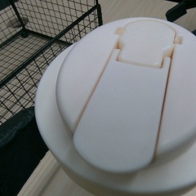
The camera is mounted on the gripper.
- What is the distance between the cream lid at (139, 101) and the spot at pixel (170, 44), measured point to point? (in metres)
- 0.028 metres
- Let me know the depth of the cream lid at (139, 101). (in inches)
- 2.0 inches
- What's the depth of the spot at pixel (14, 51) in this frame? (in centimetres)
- 37.8 centimetres
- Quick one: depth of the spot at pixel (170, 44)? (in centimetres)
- 6.3 centimetres
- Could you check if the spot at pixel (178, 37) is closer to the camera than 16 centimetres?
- yes
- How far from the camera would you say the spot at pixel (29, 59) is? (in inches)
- 7.6 inches
